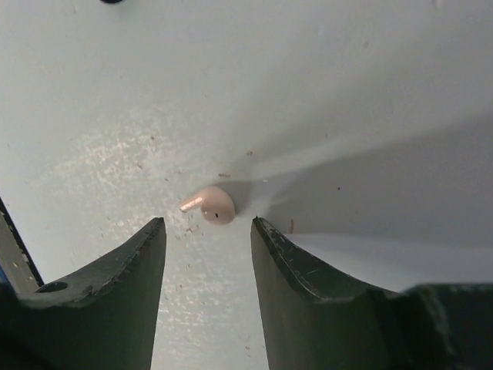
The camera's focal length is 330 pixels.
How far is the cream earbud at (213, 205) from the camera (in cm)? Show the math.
True size: about 2.4 cm
Edge pixels: (192, 196), (235, 214)
Apparent size = sqrt((235 - 192)^2 + (214 - 196)^2) = 47 px
Distance = focal length * true size / apparent size = 330 * 2.4 / 47 = 16.9 cm
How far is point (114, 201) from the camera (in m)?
0.199
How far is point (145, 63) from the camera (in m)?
0.152
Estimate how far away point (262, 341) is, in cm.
17.6
